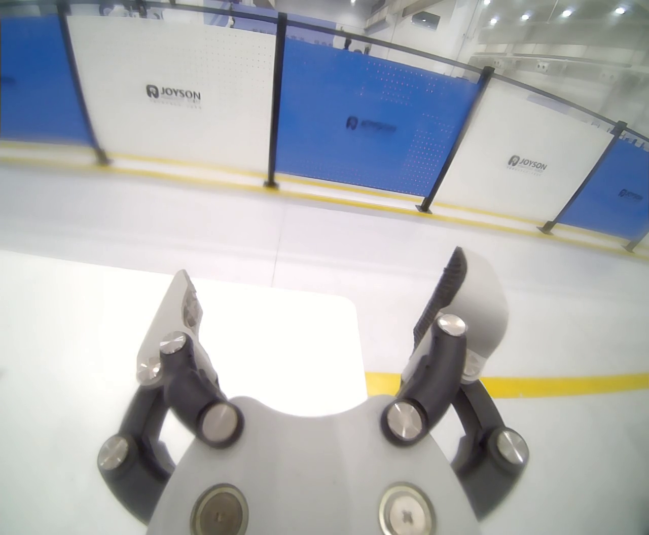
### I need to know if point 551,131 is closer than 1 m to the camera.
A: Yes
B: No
B: No

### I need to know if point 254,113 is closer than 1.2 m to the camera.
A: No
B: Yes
A: No

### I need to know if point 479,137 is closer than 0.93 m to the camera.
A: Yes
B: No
B: No

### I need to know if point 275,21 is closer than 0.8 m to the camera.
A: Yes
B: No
B: No

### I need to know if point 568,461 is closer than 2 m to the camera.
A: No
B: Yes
B: Yes

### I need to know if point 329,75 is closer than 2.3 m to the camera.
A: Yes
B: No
A: Yes

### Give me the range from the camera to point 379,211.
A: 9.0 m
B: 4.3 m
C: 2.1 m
C: 2.1 m

